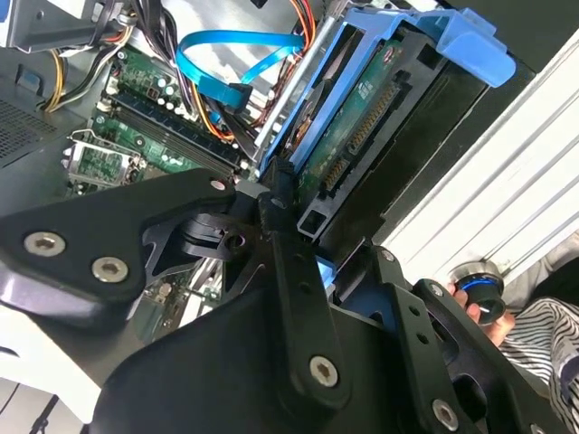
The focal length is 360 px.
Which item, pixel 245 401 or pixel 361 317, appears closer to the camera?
pixel 245 401

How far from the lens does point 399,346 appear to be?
80 mm

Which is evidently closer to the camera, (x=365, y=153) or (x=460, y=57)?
(x=460, y=57)

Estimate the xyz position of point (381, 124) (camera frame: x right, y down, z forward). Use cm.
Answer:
(3.0, -2.9, 11.5)

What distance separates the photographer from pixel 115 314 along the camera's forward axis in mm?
64

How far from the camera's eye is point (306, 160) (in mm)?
151

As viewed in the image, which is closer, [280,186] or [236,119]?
[280,186]

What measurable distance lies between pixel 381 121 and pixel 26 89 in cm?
39.7

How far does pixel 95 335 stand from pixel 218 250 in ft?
0.151

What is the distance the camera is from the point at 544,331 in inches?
28.59

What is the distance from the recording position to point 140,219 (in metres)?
0.081

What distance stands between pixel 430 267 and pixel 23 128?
1.547 feet

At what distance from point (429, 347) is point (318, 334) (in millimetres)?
30

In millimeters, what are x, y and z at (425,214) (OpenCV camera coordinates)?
(165, -1, 428)

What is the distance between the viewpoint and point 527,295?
728 mm

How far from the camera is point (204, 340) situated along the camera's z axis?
0.216ft

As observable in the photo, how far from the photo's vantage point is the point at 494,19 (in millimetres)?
170

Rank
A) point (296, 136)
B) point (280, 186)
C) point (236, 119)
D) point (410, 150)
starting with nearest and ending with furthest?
point (410, 150) → point (280, 186) → point (296, 136) → point (236, 119)

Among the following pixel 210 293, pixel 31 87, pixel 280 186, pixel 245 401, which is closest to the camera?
pixel 245 401

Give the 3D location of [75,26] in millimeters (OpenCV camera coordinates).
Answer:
(-149, -133, 250)

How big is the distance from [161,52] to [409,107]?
0.235m

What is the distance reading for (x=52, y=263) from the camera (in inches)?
2.42

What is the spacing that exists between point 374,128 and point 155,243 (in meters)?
0.075
